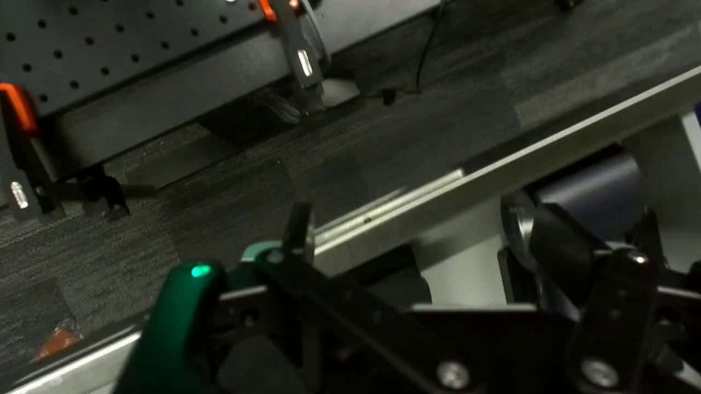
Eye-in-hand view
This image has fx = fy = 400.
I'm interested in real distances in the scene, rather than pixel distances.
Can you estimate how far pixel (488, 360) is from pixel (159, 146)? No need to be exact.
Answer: 1.12 metres
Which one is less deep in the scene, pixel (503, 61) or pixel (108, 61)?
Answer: pixel (108, 61)
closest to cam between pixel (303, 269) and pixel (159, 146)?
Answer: pixel (303, 269)
